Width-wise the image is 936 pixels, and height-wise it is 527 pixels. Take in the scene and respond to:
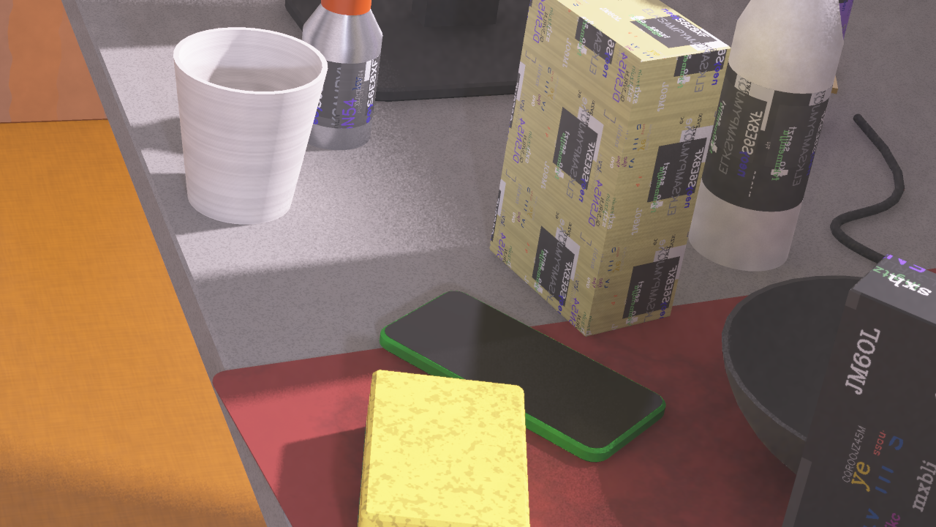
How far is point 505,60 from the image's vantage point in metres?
1.245

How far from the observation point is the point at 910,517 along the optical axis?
711 mm

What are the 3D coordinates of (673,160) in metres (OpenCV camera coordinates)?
(0.106, -0.053, 0.941)

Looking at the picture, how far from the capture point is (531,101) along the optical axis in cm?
97.8

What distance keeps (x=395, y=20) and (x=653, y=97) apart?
0.405 metres

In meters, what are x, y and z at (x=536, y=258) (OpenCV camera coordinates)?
(0.037, -0.003, 1.000)

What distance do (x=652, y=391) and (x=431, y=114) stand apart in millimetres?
325

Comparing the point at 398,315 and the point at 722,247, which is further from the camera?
the point at 722,247

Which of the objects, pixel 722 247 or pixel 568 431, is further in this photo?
pixel 722 247

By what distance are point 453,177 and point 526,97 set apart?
14.1cm

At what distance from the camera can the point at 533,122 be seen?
3.213 ft

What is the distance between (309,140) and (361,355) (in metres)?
0.230

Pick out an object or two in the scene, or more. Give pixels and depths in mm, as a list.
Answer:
- cup (246, 127): 987 mm

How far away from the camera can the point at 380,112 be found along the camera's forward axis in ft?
3.852

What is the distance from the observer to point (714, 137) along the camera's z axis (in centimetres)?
104.6

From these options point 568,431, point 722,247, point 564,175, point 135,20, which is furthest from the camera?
point 135,20

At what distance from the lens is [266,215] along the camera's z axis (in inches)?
40.61

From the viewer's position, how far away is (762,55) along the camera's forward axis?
999 millimetres
